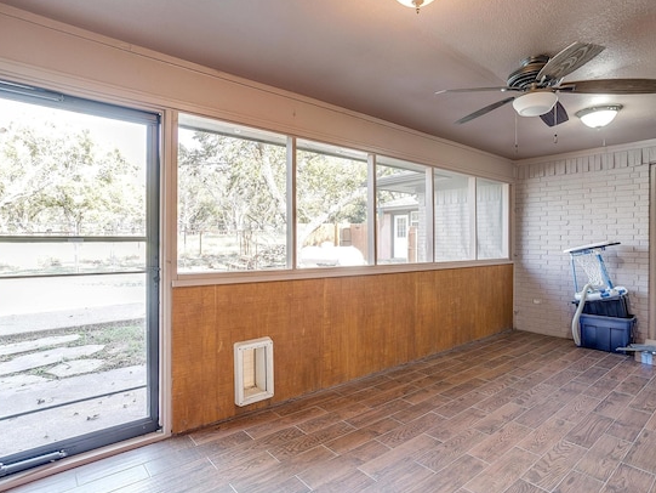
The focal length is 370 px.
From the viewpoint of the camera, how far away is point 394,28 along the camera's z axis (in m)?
2.13

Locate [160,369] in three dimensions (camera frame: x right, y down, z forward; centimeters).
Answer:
(-113, 83, 255)

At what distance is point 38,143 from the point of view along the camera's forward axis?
2187 millimetres

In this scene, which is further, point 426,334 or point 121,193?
point 426,334

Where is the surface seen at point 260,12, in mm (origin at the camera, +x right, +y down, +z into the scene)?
(-366, -1266, 2001)

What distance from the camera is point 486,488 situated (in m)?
2.02

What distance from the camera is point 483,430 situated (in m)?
2.63

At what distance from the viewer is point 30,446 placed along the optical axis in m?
2.20

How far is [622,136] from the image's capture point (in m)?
4.30

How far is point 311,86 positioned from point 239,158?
811 mm

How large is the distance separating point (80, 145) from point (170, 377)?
1597mm

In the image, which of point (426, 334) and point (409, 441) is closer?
point (409, 441)

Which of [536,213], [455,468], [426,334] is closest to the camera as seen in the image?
[455,468]

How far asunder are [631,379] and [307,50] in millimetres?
4181

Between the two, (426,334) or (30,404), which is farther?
(426,334)

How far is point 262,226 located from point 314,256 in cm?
58

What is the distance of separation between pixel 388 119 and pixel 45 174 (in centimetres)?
289

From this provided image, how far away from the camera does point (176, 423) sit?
2581mm

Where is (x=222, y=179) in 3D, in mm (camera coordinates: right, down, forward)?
(-805, -517, 2850)

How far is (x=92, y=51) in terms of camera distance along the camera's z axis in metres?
2.25

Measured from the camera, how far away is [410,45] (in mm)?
2316

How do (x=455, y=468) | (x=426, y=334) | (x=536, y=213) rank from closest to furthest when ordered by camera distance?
1. (x=455, y=468)
2. (x=426, y=334)
3. (x=536, y=213)

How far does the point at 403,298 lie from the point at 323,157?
5.67 ft
